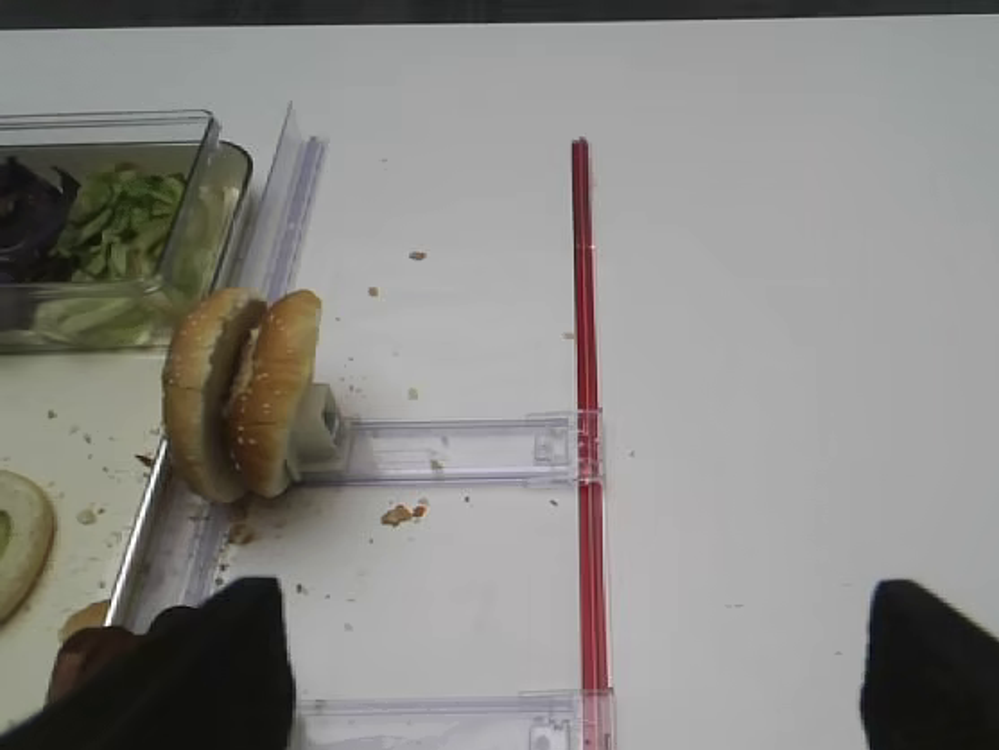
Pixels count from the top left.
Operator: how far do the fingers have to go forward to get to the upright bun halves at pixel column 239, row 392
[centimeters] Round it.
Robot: approximately 22 cm
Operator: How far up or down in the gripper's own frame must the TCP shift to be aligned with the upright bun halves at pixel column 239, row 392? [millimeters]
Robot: down: 47 mm
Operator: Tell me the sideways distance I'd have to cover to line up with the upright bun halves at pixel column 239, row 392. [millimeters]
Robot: left: 130 mm
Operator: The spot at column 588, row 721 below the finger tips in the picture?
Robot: yes
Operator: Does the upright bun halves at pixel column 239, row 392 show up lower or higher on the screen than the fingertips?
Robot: higher
